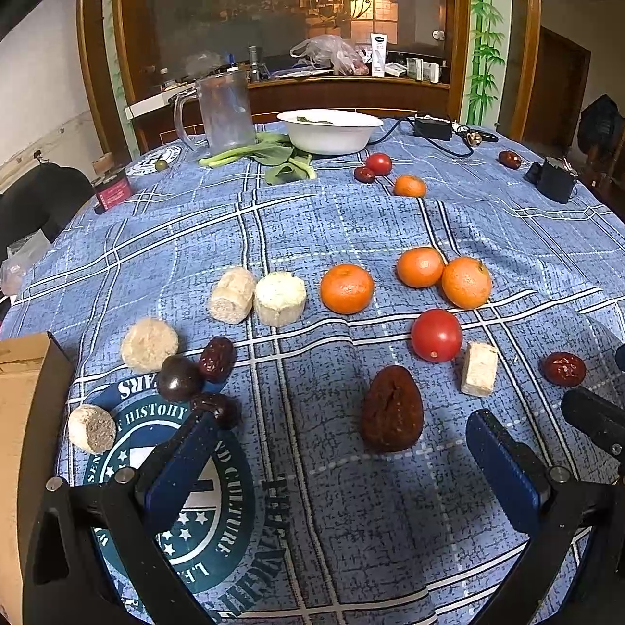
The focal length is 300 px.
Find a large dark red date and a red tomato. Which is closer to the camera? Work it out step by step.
Large dark red date: pixel (391, 409), depth ≈ 12.8 cm
Red tomato: pixel (435, 335), depth ≈ 15.4 cm
Comparison: 12.8 < 15.4
Closer to the camera: large dark red date
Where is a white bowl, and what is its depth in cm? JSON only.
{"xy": [329, 131], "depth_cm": 31.8}
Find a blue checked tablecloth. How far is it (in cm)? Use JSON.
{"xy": [511, 231], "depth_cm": 24.7}
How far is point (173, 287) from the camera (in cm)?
20.5
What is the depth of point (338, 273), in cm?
18.0
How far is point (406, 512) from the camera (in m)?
0.116
